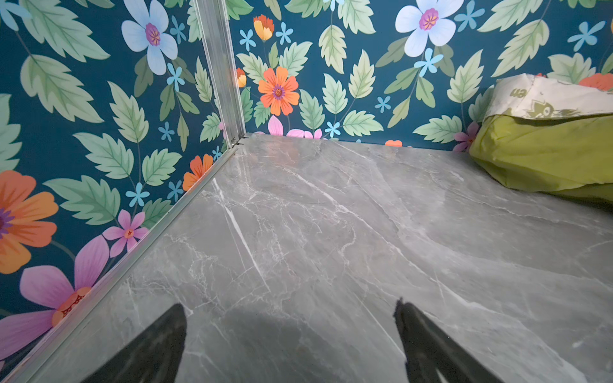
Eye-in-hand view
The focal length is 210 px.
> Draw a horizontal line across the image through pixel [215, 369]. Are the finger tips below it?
no
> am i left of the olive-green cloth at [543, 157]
yes
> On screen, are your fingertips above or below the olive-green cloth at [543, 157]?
below
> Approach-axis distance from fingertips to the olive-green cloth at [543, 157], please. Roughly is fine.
7 in
